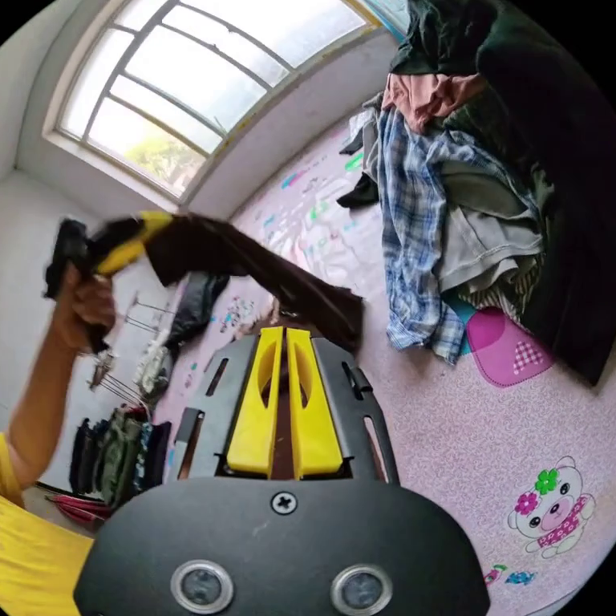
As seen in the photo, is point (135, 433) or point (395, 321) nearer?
point (395, 321)

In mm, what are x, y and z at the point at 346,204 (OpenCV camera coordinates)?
(133, -348, 716)

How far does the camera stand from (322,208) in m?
0.88

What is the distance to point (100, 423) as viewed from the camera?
0.87 meters

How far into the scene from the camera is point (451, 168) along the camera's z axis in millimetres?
317

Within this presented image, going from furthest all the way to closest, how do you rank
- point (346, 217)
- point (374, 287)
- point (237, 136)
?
point (237, 136) > point (346, 217) > point (374, 287)

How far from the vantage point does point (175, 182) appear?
191.2 centimetres

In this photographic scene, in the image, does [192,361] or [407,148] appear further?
[192,361]

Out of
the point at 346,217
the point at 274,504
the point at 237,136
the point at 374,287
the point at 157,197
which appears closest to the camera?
the point at 274,504

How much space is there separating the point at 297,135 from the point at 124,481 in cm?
246.6

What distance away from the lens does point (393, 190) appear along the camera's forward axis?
42.5cm

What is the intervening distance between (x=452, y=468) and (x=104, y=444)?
4.368 ft

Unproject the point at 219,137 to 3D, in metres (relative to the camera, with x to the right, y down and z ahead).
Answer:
(-0.775, -1.639, 1.683)

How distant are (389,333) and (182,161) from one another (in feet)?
8.16

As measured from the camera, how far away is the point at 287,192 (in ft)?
4.21

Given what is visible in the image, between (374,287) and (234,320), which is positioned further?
(234,320)

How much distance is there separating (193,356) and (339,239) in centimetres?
85.9

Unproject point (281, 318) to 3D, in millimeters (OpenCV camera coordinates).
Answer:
(-74, 28, 633)

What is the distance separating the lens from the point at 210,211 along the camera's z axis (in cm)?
203.0

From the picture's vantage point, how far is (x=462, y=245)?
330 millimetres

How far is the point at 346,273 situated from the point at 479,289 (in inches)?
13.14

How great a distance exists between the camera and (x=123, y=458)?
55.3 cm

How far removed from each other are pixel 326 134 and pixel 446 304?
1808mm
